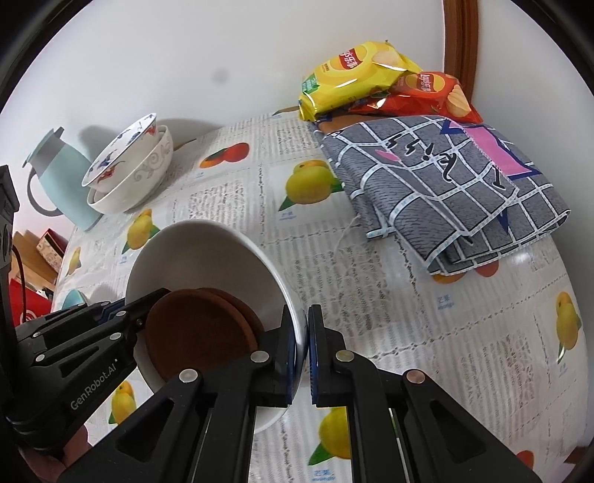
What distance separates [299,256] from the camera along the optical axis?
20.5 cm

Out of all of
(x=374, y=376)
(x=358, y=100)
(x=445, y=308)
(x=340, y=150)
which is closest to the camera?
(x=374, y=376)

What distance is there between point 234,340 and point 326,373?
0.196 feet

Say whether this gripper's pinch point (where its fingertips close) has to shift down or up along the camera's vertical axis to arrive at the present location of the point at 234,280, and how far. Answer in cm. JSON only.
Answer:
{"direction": "up", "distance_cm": 2.0}

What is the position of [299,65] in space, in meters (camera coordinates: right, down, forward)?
(-0.004, -0.337, 0.310)

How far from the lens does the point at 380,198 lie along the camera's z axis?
0.160 metres

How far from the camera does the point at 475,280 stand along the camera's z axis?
6.25 inches

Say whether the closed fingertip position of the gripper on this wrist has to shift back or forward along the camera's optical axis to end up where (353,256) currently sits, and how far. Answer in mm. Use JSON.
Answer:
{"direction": "forward", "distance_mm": 66}

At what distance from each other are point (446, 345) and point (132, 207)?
45.4 centimetres

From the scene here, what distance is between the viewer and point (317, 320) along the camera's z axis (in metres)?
0.099

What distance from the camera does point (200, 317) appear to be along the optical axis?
0.116 meters

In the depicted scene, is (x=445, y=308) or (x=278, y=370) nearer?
(x=278, y=370)

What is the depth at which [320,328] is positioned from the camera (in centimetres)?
9.4

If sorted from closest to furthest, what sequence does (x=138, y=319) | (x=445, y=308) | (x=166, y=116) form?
(x=138, y=319), (x=445, y=308), (x=166, y=116)

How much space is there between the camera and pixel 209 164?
1.021 feet

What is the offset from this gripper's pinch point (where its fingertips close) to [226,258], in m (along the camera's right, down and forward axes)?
(-0.046, -0.034, 0.004)

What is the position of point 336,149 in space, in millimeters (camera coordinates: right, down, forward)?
(34, -100, 204)

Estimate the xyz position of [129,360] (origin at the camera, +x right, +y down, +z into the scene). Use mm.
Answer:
(-83, 52, 78)

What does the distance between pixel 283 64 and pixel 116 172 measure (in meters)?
0.330

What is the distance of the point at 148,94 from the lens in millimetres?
279

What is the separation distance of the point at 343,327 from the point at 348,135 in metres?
0.181

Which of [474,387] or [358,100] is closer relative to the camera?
[474,387]

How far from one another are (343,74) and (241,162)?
0.630 feet

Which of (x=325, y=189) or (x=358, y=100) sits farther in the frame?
(x=358, y=100)

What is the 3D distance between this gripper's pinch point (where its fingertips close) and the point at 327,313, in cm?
5.1

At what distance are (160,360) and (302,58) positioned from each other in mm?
460

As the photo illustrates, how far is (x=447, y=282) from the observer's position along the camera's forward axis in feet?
0.541
